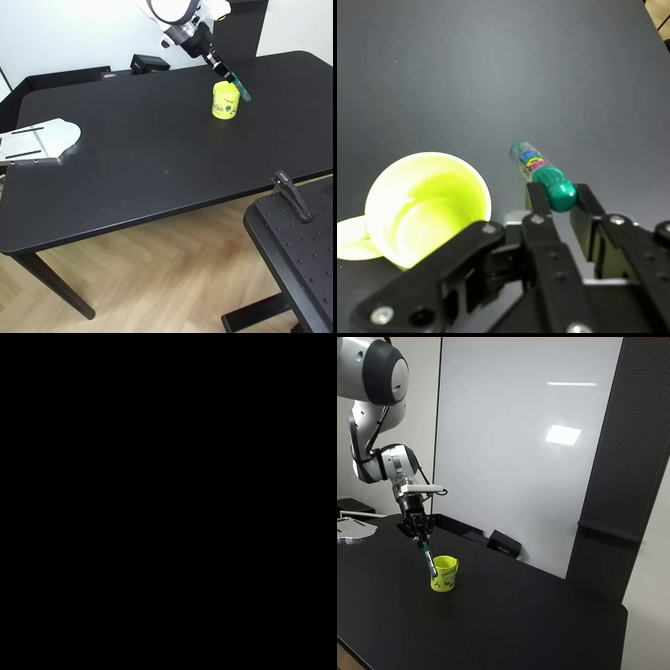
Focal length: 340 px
(1) Distance from the surface at (360,29) to the green marker @ (548,175), in millimeters?
Solution: 362 mm
(2) Distance from the surface at (521,231) to the surface at (424,310), in millimeters?
Solution: 52 mm
(3) Distance from the surface at (434,292) to the surface at (366,114), in millimeters?
Solution: 322 mm
(4) Distance from the surface at (656,297) to the surface at (543,294), in millimeters?
Solution: 27 mm
(5) What's the distance from my viewpoint to the green marker @ (548,175), in millimeters?
Solution: 171 mm
(6) I'm trying to figure out how much farther back the surface at (521,231) is than the surface at (434,292). Any idea, in millimeters?
Solution: 39 mm
(7) What is the distance between the camera and the surface at (656,297), in millimeters?
Solution: 81 mm
(8) distance camera the surface at (360,29)
I need it in millimeters.
Solution: 418 mm
